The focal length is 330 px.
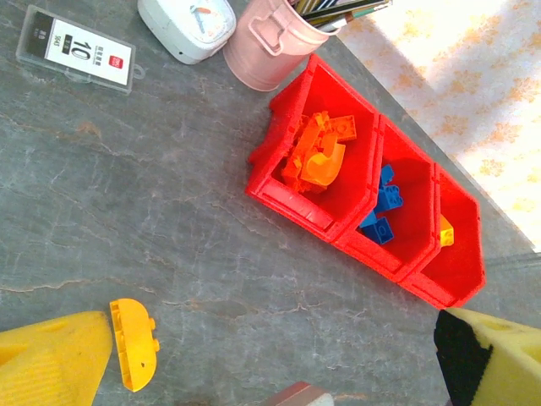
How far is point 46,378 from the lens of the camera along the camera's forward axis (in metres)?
0.07

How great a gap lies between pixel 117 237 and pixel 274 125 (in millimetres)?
205

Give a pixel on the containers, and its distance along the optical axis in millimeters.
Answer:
(279, 190), 342 millimeters

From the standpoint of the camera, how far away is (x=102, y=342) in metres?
0.09

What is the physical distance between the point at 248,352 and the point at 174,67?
12.05 inches

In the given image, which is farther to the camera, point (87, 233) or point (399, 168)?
point (399, 168)

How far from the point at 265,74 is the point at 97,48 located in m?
0.18

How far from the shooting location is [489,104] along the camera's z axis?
613mm

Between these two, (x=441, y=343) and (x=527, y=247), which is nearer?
(x=441, y=343)

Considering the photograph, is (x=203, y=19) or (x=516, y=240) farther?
(x=516, y=240)

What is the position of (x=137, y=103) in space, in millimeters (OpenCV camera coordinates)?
(-126, -98, 324)

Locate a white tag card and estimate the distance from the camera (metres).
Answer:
(77, 50), 0.295 metres

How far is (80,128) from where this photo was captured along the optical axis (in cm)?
28.7

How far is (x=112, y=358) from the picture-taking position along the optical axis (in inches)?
9.85

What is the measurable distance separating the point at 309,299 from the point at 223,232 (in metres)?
0.13

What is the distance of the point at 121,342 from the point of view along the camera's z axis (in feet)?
0.79

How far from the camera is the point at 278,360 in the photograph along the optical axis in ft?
1.08

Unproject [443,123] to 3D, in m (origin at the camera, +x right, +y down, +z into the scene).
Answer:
(0.361, -0.163, 0.673)

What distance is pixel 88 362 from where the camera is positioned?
0.09 meters
